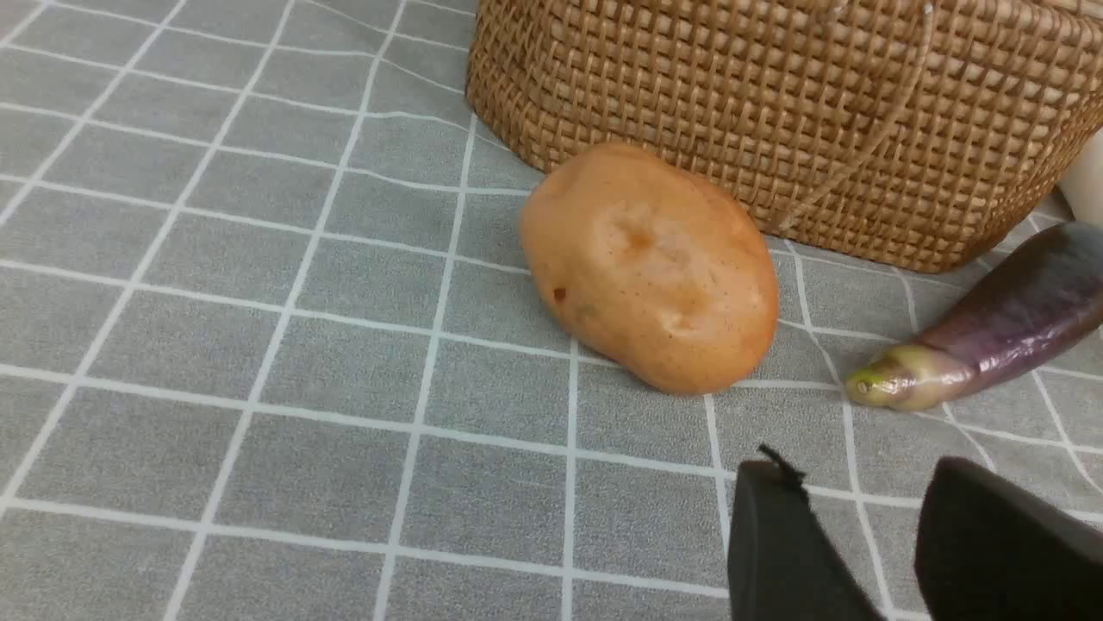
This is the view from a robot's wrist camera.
Judging by the image, how wide do you think the potato @ <651, 266> is?
A) 0.9 inches
B) 1.9 inches
C) 3.7 inches
C
Tell me the distance between the camera and the eggplant @ <992, 332>.
A) 11.5 inches
B) 17.1 inches
C) 5.3 inches
D) 7.8 inches
A
Work out how far the potato @ <651, 266> is from the camera's viewpoint.
A) 9.3 inches
B) 4.4 inches
A
